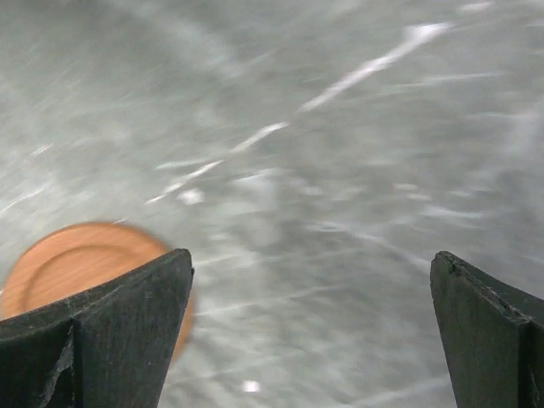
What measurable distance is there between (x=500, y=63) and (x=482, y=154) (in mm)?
58

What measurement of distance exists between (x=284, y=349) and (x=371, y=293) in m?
0.060

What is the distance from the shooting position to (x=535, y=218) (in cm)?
25.0

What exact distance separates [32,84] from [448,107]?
226mm

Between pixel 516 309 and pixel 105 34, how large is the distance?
22.4 centimetres

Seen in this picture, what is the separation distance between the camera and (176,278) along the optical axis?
14.1cm

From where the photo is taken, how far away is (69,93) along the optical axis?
0.224 m

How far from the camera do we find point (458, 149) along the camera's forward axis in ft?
0.796

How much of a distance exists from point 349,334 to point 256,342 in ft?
0.179

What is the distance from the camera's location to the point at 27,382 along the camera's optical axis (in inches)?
2.95

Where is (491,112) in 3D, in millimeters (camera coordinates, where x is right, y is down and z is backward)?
(137, -57, -243)

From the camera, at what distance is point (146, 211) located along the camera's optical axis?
9.04 inches

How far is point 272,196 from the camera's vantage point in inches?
9.24

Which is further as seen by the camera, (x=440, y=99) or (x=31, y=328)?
(x=440, y=99)

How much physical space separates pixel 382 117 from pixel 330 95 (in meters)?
0.033

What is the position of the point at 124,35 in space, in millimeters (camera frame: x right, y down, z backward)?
(-75, -86, -224)

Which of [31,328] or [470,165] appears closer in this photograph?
[31,328]

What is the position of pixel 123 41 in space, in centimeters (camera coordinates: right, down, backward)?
(-7.5, -8.3, -22.4)

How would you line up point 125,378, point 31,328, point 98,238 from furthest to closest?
point 98,238 → point 125,378 → point 31,328

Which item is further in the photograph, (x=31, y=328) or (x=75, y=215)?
(x=75, y=215)

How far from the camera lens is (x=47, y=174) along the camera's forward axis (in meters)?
0.225

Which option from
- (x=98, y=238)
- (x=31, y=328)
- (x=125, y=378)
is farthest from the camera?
(x=98, y=238)

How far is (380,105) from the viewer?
237 mm
